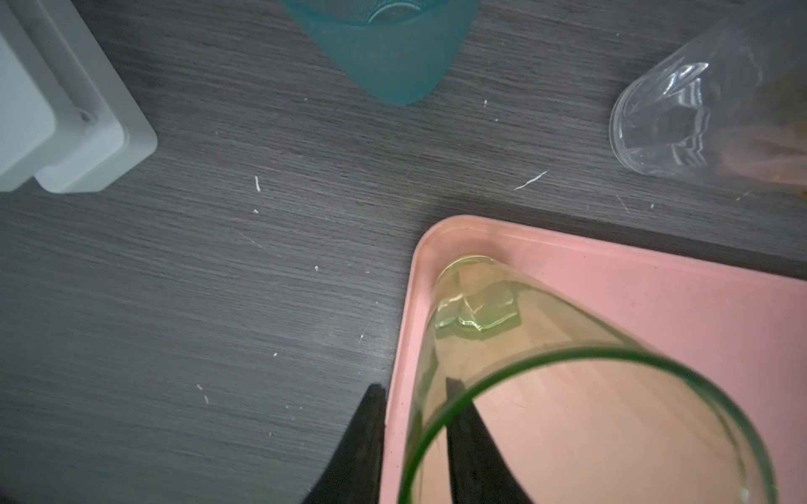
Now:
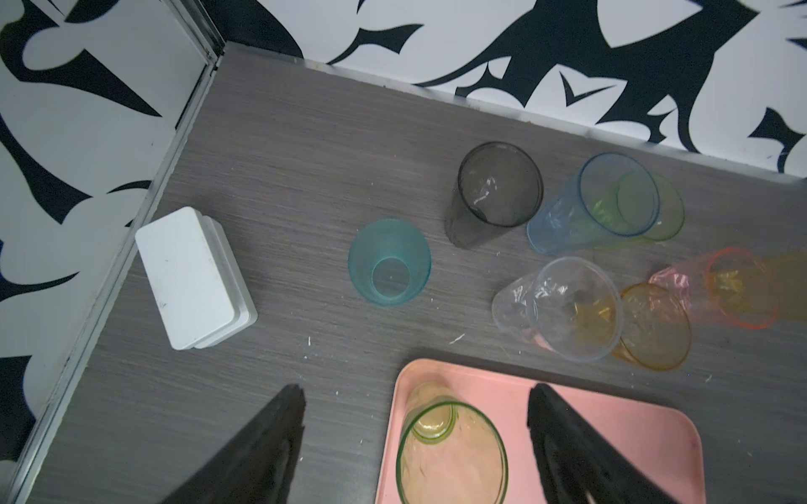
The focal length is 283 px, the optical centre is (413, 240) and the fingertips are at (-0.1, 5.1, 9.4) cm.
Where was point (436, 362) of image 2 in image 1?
[486, 221]
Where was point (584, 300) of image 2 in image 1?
out of view
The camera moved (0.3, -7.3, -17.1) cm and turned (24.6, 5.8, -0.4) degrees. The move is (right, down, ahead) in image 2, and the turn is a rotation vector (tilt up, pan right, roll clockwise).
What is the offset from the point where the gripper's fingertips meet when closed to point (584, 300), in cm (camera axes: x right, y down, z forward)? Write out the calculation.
Match in image 1: out of view, so can't triangulate
Estimated depth ≈ 28.5 cm
Right of the camera ≈ 17.2 cm
Down from the camera ≈ 5.6 cm
From the fingertips = (right, down, depth) − fingertips = (17.2, 5.6, 28.5) − (-0.1, 5.1, 9.4) = (17.3, 0.5, 19.1) cm
Would the fingertips close on that exact spot? no
